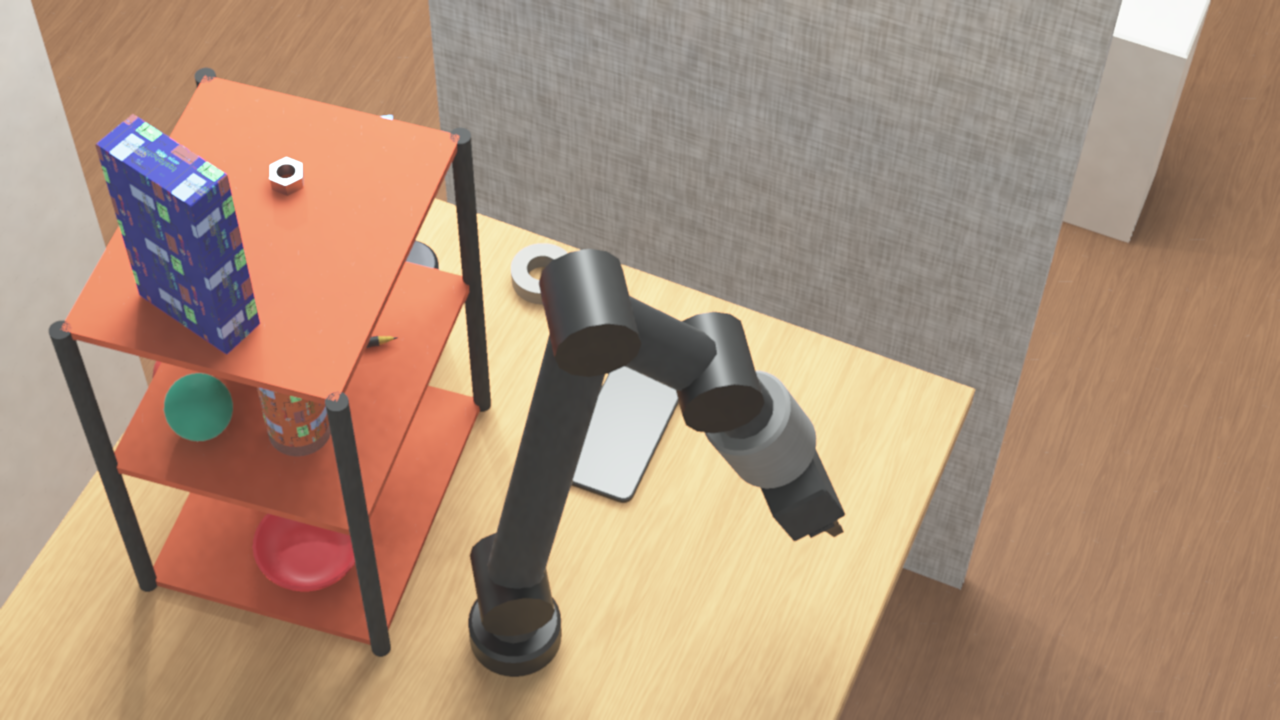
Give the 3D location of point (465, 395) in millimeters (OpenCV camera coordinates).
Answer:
(-170, 34, 2079)

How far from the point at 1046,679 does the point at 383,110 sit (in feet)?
4.55

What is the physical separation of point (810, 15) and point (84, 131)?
1.59 metres

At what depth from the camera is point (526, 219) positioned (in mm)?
2688

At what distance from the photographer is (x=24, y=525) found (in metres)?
2.68

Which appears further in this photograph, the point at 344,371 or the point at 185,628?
the point at 185,628

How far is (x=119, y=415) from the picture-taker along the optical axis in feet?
9.25

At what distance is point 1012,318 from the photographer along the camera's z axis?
96.19 inches

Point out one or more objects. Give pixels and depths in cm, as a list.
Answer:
- phone [624, 434]: 205.6 cm
- nut [283, 170]: 173.3 cm

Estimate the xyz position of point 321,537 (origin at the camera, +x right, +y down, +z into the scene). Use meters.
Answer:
(-0.295, 0.164, 1.979)

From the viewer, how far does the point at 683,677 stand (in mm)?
1915

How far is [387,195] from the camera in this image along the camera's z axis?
172.7 cm

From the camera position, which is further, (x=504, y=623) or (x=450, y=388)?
(x=450, y=388)

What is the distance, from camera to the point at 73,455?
8.977ft

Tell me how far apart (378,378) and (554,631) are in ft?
0.90

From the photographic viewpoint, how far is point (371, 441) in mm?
1818

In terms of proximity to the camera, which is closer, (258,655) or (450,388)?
(258,655)

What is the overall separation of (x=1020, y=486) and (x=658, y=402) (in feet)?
3.59
